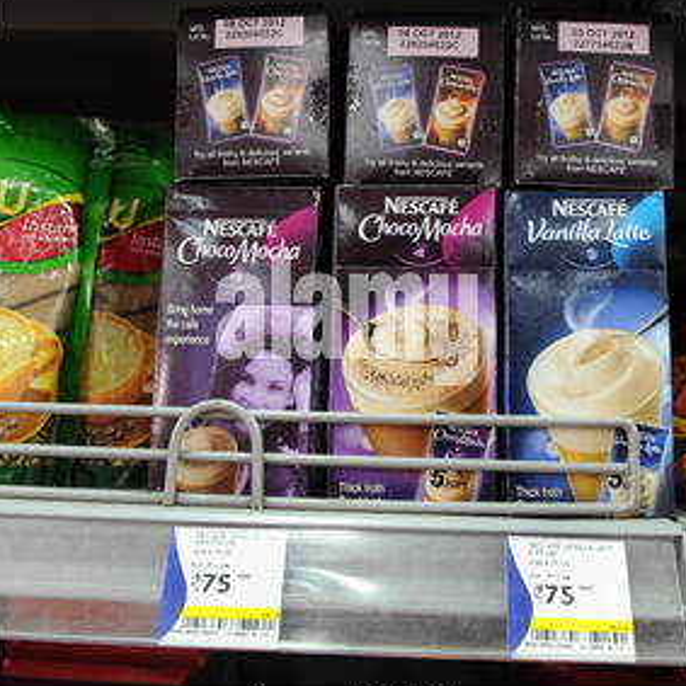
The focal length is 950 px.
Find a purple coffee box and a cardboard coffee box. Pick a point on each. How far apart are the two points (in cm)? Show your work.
Purple coffee box: pixel (415, 335), depth ≈ 44.0 cm
Cardboard coffee box: pixel (587, 343), depth ≈ 43.6 cm
Gap across the image ≈ 7.9 cm
Depth gap = 44.0 - 43.6 = 0.4 cm
Distance = √(gap across the image² + depth gap²) = √(7.9² + 0.4²) = 7.9 cm
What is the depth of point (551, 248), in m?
0.440
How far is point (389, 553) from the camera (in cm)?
39.2
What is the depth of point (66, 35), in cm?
59.1
